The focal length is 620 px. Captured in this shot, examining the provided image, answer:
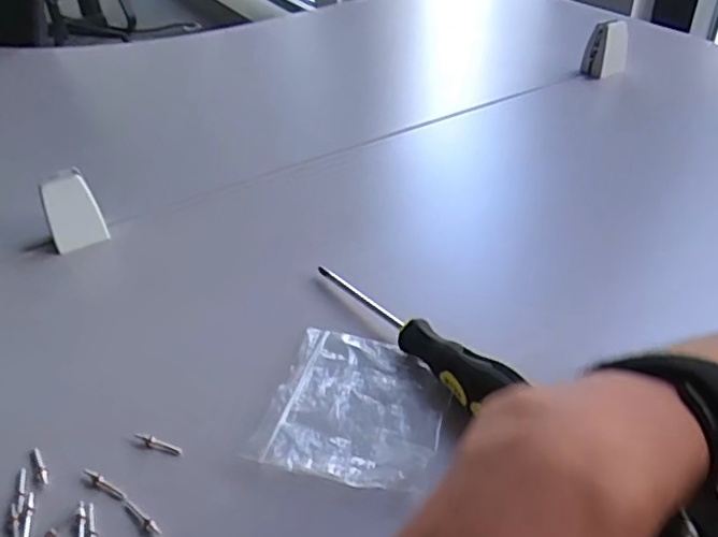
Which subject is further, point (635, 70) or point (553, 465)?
point (635, 70)

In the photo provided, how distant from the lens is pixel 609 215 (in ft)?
2.677

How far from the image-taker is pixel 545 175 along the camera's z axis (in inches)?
30.98

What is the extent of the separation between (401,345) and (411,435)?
0.214 feet

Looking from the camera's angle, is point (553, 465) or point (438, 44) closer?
point (553, 465)

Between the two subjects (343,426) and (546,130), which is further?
(546,130)

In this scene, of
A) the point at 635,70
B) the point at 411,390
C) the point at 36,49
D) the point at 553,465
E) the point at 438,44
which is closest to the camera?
the point at 553,465

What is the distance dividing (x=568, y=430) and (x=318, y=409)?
21.8 cm

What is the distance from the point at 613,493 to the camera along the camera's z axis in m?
0.159

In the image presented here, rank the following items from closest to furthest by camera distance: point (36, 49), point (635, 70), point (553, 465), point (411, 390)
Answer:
point (553, 465) → point (411, 390) → point (635, 70) → point (36, 49)

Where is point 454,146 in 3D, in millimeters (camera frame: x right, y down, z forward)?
(111, -143, 732)

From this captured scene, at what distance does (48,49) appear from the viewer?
1.004 m

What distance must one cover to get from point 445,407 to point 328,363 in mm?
79

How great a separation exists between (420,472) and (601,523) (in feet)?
0.602

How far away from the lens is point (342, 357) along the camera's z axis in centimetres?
40.3

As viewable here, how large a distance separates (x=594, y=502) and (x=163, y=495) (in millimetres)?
246

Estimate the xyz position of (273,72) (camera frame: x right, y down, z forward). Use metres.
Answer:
(-0.174, -0.399, 1.271)

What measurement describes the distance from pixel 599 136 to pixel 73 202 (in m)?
0.583

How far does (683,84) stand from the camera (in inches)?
28.94

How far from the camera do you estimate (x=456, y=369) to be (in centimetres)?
36.5

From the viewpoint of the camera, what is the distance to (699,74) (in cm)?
73.6

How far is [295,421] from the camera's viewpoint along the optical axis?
0.362 metres

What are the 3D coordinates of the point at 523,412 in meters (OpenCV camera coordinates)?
(0.048, 0.042, 0.182)
